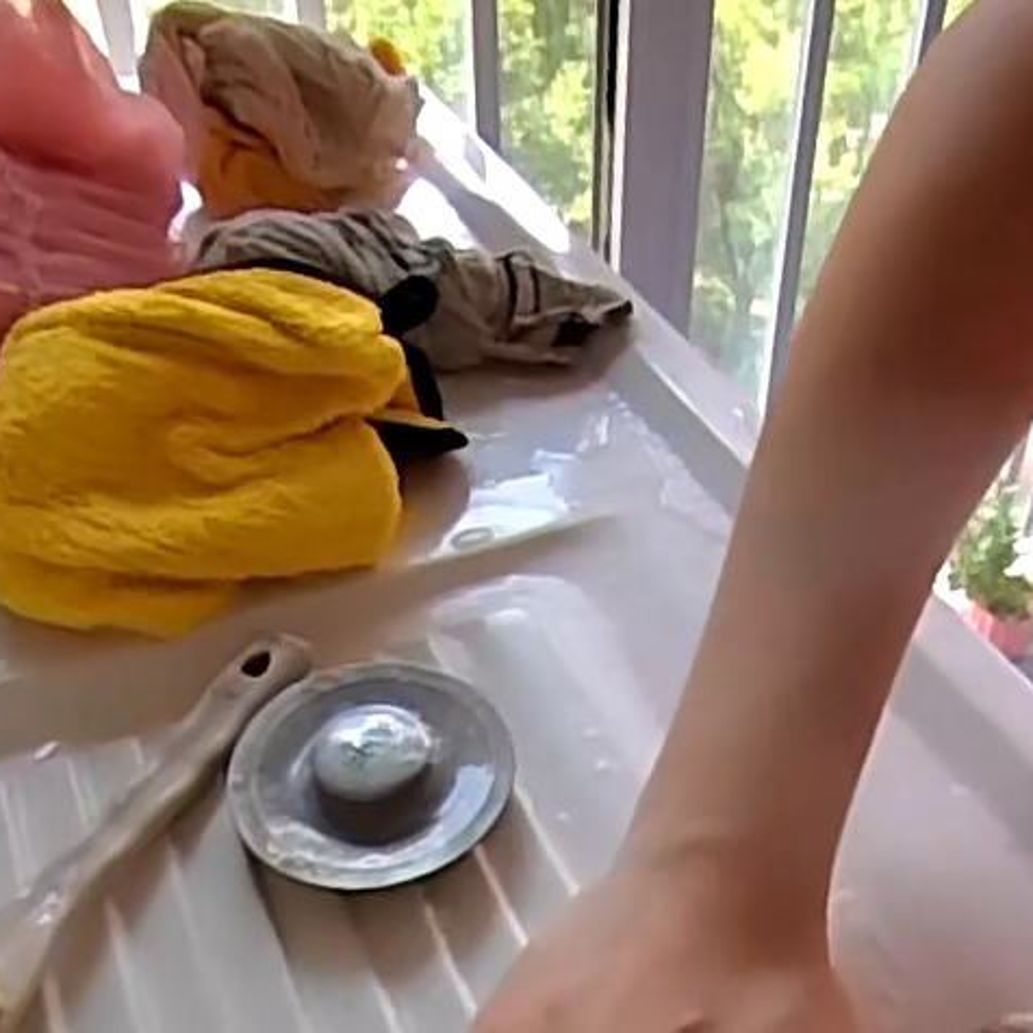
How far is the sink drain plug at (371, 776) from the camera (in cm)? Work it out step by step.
Edges: (226, 776), (515, 776)
Real size ≈ 8.7 cm
Apparent size = 515 - 226 = 289 px
Focal length ≈ 1390 px
Distance from the camera = focal length * real size / apparent size = 1390 * 8.7 / 289 = 41.8 cm
